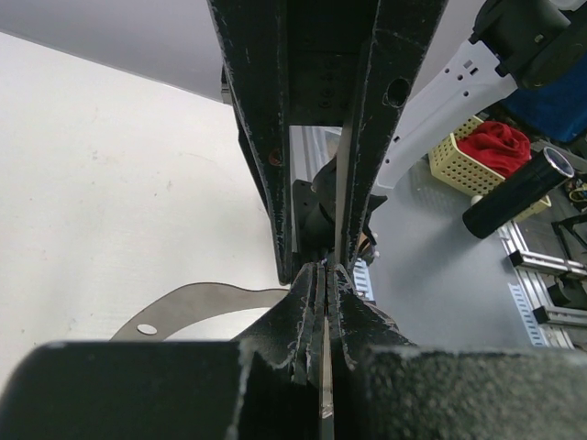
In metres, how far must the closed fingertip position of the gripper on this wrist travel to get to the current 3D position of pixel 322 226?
0.416

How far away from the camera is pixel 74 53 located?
2.090 ft

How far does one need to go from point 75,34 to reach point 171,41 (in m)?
0.134

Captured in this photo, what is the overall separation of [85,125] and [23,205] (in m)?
0.146

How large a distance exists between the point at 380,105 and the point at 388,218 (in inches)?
22.95

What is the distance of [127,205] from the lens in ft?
1.660

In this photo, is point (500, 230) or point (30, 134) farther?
point (500, 230)

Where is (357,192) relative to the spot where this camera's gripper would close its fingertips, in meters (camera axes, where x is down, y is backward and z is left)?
(-0.030, -0.002, -0.012)

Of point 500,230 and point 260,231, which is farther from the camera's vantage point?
point 500,230

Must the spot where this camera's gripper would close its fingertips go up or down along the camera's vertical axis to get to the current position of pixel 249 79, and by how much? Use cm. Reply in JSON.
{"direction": "up", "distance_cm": 6.6}

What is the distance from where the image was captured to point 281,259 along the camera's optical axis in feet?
0.538

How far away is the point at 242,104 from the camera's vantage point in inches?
5.46

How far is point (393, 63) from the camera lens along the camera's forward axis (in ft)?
0.427

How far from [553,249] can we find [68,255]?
2882 millimetres

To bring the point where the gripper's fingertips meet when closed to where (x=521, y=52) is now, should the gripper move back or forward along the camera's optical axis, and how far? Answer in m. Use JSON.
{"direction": "forward", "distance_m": 0.217}

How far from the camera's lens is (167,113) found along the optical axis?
62.3cm

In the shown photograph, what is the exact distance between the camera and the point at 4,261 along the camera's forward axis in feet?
1.360

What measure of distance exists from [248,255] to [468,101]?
326 mm

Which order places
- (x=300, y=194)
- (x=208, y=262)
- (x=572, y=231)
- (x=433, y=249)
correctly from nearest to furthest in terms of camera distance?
1. (x=208, y=262)
2. (x=300, y=194)
3. (x=433, y=249)
4. (x=572, y=231)

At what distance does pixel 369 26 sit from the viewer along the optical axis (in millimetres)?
137

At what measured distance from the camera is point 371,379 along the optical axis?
1.33 inches

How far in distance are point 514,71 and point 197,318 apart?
0.424 meters

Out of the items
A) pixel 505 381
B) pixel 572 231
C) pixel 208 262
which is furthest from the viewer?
pixel 572 231

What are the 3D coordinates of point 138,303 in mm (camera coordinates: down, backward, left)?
(90, -443, 165)

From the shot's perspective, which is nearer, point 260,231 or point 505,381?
point 505,381

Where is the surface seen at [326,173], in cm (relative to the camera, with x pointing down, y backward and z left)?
(-6.5, -56.1, -4.7)

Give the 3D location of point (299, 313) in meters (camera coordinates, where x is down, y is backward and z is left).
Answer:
(0.022, -0.095, -0.002)
